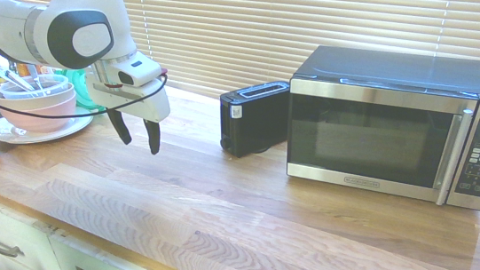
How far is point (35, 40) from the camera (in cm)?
51.2
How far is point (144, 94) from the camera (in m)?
0.634
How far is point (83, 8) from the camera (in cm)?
53.5
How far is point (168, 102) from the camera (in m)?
0.672
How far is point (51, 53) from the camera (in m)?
0.515
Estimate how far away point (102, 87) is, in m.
0.702
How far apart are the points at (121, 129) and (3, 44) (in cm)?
26.5
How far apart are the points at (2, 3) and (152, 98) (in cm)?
25.3
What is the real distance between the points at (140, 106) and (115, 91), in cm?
6.6
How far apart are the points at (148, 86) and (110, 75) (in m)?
0.068
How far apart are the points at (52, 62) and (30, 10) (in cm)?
8.0
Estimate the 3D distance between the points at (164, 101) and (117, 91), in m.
0.103
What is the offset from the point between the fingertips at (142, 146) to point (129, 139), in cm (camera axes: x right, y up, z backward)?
-3.5, 1.6, -1.4
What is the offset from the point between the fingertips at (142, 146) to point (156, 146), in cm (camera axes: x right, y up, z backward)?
4.2, -0.1, 3.1
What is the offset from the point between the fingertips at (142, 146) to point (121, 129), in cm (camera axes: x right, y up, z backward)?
-4.1, 3.8, 1.4
